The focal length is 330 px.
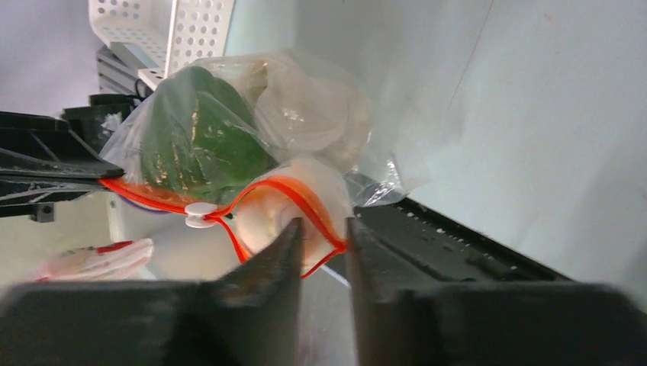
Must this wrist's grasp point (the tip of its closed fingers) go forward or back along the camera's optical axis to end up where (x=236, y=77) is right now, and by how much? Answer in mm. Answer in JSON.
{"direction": "forward", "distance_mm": 58}

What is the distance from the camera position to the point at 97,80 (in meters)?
0.714

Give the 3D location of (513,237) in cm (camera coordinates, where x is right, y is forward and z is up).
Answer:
(15.9, 27.5, -4.5)

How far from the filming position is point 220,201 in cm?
17.9

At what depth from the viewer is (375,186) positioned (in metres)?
0.342

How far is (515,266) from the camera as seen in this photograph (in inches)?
10.99

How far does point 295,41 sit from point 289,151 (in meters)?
0.212

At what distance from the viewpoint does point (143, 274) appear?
0.810 metres

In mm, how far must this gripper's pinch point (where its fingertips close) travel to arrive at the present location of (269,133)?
76

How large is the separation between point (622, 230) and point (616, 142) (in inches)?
2.51

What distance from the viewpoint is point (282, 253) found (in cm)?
9.8

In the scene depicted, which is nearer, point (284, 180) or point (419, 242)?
point (284, 180)

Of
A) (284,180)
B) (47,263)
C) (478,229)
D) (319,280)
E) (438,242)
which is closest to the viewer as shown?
(284,180)

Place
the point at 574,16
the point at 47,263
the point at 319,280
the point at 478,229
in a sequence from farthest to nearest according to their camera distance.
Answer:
the point at 47,263, the point at 319,280, the point at 478,229, the point at 574,16

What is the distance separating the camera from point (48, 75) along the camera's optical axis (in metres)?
0.647

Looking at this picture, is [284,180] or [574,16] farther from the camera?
[574,16]

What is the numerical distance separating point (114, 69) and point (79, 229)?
40.2 cm

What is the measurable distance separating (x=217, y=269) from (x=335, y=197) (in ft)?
1.654

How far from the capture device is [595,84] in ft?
0.720

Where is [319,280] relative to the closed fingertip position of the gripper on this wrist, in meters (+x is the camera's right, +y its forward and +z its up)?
(-0.008, 0.280, -0.108)

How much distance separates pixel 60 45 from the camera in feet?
2.064

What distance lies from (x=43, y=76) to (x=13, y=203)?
59.2 centimetres

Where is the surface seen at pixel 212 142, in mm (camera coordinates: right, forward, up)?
(-64, 184, 24)

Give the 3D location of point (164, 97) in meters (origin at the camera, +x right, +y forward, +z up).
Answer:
(-0.097, 0.195, 0.052)

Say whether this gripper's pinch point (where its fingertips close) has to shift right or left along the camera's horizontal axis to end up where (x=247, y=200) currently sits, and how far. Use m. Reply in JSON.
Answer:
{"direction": "left", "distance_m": 0.035}

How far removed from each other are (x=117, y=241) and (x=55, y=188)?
0.759 metres

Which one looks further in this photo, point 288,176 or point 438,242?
point 438,242
